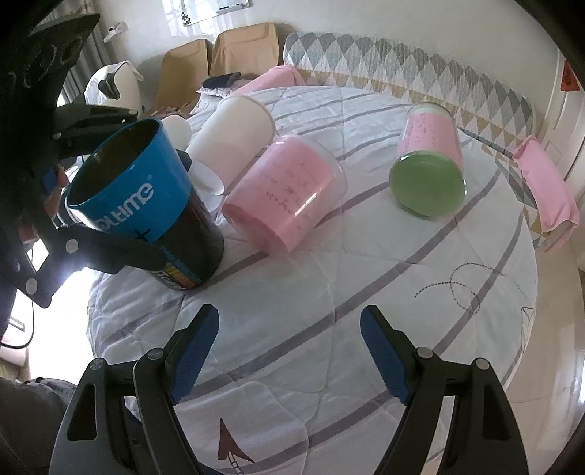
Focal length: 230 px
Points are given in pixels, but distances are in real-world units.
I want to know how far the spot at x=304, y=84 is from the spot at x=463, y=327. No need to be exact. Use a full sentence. The vector from the spot at x=304, y=84 to the spot at x=463, y=327 has a length of 1341 mm.
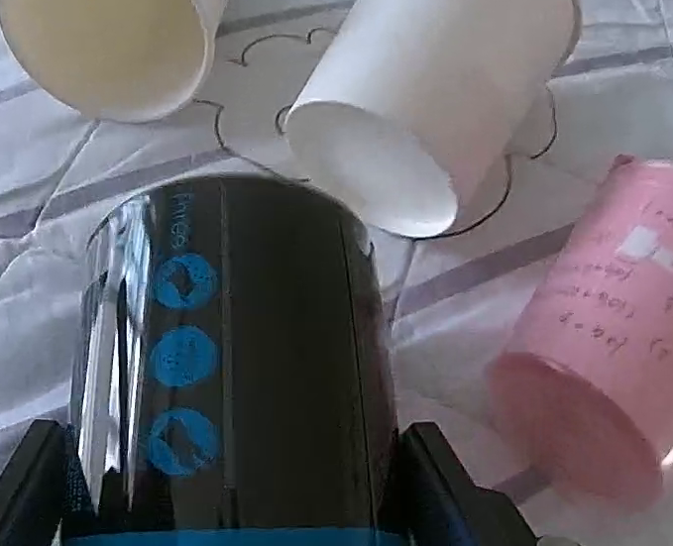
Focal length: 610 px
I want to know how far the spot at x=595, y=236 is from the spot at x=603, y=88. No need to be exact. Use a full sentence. The vector from the spot at x=595, y=236 to the spot at x=603, y=88 has a length of 123 mm.
